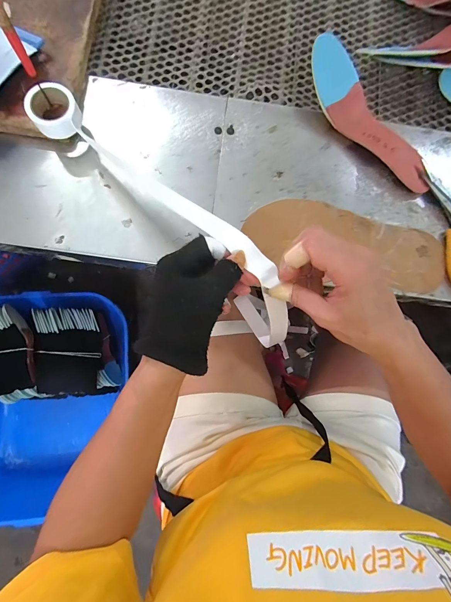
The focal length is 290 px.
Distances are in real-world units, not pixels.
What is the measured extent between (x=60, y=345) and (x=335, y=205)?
2.795 feet

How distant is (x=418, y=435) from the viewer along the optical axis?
283 mm

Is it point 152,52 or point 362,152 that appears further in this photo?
point 152,52

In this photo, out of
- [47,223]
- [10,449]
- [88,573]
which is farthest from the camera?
[10,449]

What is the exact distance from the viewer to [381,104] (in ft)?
1.39

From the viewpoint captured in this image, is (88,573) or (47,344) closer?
(88,573)

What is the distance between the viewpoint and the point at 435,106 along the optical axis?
1.394 ft

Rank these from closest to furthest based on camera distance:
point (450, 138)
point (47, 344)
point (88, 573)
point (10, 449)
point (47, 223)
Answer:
point (88, 573) → point (47, 223) → point (450, 138) → point (47, 344) → point (10, 449)

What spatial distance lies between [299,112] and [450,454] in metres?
0.43

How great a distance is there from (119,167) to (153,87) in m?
0.13

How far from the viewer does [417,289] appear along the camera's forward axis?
1.187ft

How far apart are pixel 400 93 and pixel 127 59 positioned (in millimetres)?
400

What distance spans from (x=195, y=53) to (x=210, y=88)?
2.52 inches

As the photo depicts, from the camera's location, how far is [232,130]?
1.243 ft

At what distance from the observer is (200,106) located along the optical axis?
1.264 feet

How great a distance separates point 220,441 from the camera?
415mm

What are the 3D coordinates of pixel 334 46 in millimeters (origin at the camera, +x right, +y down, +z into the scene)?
(134, -314, 361)

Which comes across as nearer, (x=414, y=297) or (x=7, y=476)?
(x=414, y=297)

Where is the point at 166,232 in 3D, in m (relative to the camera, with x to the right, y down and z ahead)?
(-0.072, -0.083, 0.356)

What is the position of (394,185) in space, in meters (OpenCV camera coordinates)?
(0.217, -0.148, 0.376)

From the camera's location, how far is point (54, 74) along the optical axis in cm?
35.8

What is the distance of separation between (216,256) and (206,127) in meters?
0.22

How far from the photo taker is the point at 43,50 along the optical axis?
1.181ft
